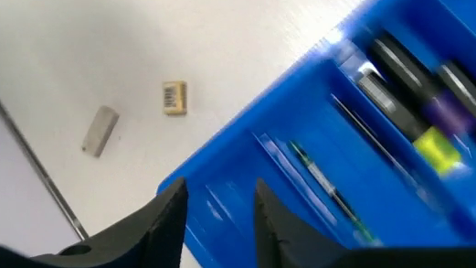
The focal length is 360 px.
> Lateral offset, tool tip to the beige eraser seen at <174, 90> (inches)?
Left 2.2 in
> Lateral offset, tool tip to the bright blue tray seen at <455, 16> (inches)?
Right 6.3 in
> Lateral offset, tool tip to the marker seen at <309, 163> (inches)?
Right 2.9 in
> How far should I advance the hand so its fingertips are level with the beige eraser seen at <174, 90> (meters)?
0.189 m
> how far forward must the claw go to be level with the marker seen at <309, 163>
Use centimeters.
11.1 cm
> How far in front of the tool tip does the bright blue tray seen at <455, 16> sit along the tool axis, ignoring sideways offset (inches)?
5.9 in
